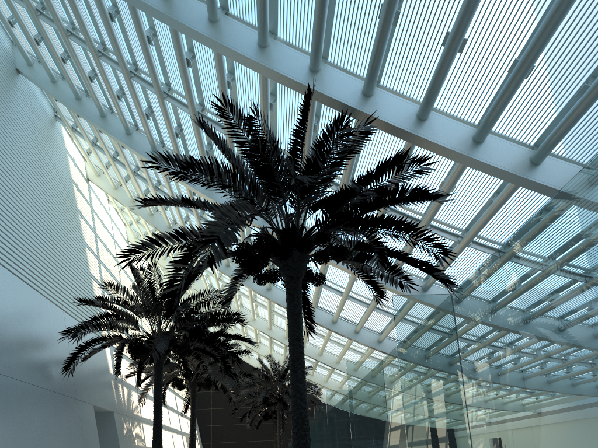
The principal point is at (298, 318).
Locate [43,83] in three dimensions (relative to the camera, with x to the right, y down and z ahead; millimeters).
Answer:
(-7563, -6980, 15071)

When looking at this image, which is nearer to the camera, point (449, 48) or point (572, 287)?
point (572, 287)

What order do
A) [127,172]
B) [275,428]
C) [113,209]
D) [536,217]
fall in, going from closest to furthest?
[536,217], [127,172], [113,209], [275,428]

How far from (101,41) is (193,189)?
4135 millimetres

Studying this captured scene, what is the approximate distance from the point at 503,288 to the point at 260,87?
7499 mm

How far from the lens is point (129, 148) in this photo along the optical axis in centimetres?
1467

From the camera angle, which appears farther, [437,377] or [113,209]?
[113,209]

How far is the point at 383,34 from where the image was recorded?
7010mm

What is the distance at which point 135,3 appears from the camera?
28.4 ft

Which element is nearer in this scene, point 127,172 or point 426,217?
point 426,217

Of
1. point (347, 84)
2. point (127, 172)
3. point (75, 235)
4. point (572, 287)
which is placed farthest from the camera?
point (127, 172)

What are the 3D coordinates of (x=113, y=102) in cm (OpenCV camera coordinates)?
(-489, -571, 1343)

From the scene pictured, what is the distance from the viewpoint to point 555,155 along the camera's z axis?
8.17 meters

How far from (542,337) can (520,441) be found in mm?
727

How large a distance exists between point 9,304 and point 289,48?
25.1 feet

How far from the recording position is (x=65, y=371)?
1247 cm

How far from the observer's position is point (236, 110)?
7.35 meters

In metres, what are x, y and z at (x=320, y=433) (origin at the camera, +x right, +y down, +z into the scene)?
(0.53, 2.78, 12.27)

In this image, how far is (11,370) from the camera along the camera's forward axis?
10155 millimetres

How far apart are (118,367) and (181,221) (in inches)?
348

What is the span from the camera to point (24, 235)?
12609 millimetres

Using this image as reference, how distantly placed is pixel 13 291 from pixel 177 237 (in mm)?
5393

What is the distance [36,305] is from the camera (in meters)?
12.2
